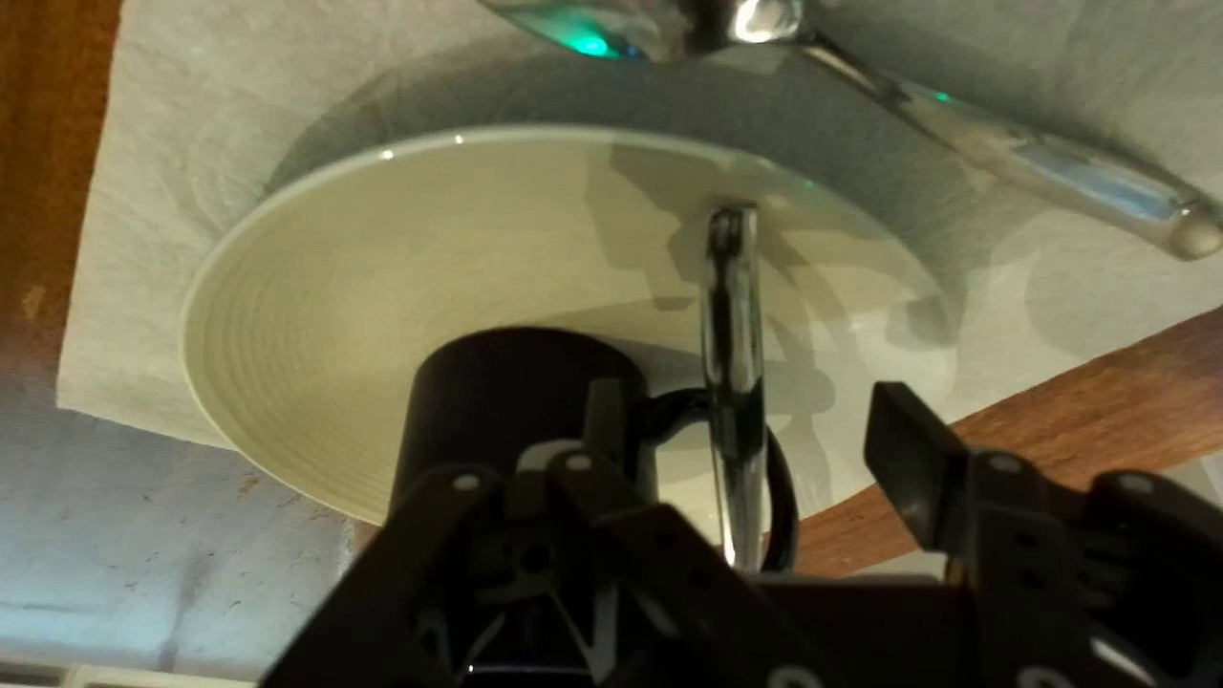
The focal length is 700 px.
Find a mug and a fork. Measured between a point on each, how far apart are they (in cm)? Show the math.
Mug: at (507, 412), depth ≈ 19.6 cm
Fork: at (734, 353), depth ≈ 16.2 cm
Offset in the image plane ≈ 6.0 cm
Depth offset = 19.6 - 16.2 = 3.4 cm
Distance = sqrt(offset in the image plane^2 + depth offset^2) = sqrt(6.0^2 + 3.4^2) = 6.9 cm
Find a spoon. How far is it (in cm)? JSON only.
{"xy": [941, 116], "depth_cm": 14.9}
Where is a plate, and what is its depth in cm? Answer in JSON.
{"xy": [296, 315], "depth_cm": 19.0}
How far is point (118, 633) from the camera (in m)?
0.51
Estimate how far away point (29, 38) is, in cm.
14.3
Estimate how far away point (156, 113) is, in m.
0.15
